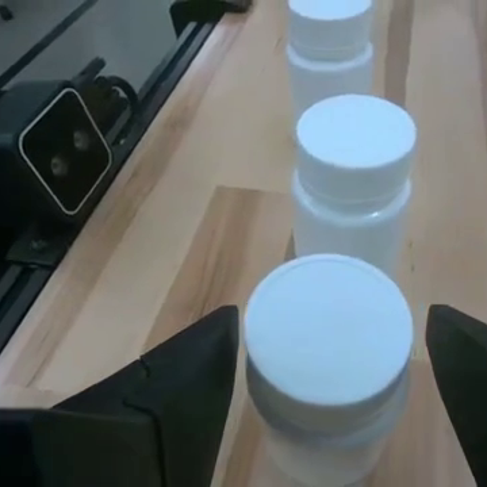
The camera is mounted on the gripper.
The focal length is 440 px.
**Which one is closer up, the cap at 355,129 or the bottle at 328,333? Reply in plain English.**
The bottle is the nearer one.

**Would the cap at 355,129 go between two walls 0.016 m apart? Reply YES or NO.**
NO

